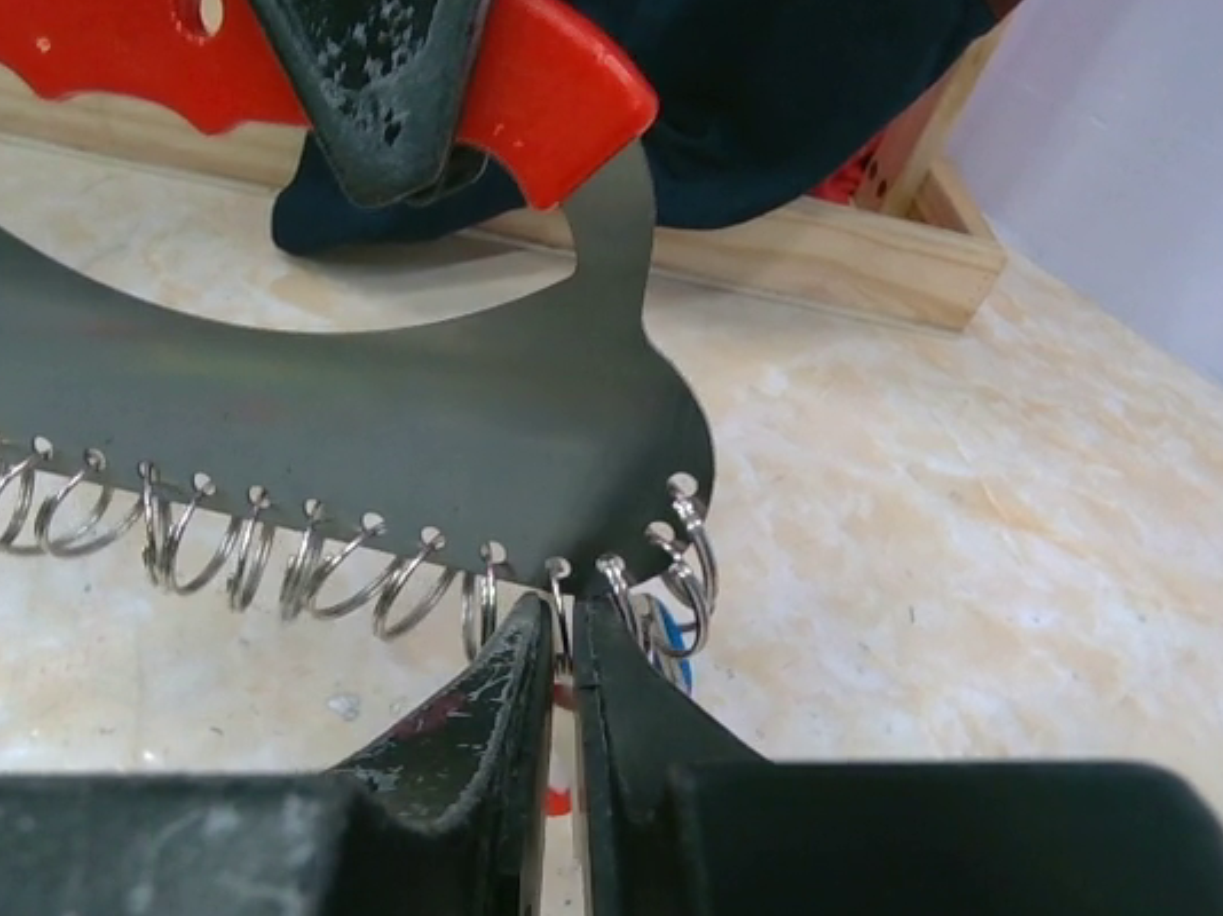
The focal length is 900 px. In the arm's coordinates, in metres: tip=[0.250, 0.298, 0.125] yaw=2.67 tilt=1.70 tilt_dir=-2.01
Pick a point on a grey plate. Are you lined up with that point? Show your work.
Grey plate: pixel (527, 427)
Where the gripper would land if it went straight down: (568, 614)
Gap right in the image ≈ -0.014 m
Gap up in the image ≈ 0.012 m
Image right, in the arm's axes = (cos(yaw), sin(yaw)) = (cos(2.67), sin(2.67)) = (-0.891, 0.454)
Image up, in the arm's axes = (-sin(yaw), cos(yaw)) = (-0.454, -0.891)
Move = gap right × image right + gap up × image up = -0.014 × (-0.891, 0.454) + 0.012 × (-0.454, -0.891) = (0.007, -0.017) m
New position = tip + move = (0.250, 0.298) + (0.007, -0.017) = (0.257, 0.281) m
Length of the move = √(0.007² + (-0.017)²) = 0.018 m
Lined up (within 0.02 m)? 0.018 < 0.02, so yes
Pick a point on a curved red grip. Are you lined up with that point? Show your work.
Curved red grip: pixel (83, 14)
Where the gripper would land if it went straight down: (568, 614)
Gap right in the image ≈ -0.082 m
Gap up in the image ≈ 0.033 m
Image right, in the arm's axes = (cos(yaw), sin(yaw)) = (cos(2.67), sin(2.67)) = (-0.891, 0.454)
Image up, in the arm's axes = (-sin(yaw), cos(yaw)) = (-0.454, -0.891)
Move = gap right × image right + gap up × image up = -0.082 × (-0.891, 0.454) + 0.033 × (-0.454, -0.891) = (0.058, -0.067) m
New position = tip + move = (0.250, 0.298) + (0.058, -0.067) = (0.308, 0.231) m
Length of the move = √(0.058² + (-0.067)²) = 0.089 m
Lined up (within 0.02 m)? 0.089 ≥ 0.02, so no
